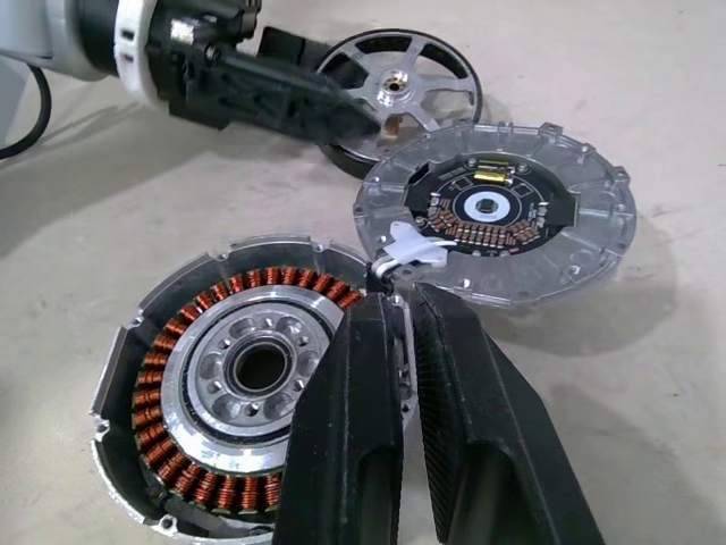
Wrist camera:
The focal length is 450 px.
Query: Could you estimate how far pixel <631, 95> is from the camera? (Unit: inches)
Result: Pixel <631, 95> sits about 8.5 inches away.
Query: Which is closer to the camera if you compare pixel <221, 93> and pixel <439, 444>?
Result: Pixel <439, 444> is closest.
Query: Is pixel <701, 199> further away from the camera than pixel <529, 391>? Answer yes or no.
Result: Yes.
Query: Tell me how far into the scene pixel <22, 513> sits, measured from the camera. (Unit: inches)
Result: Looks like 5.2 inches.
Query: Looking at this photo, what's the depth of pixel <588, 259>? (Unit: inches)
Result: That's 5.1 inches.
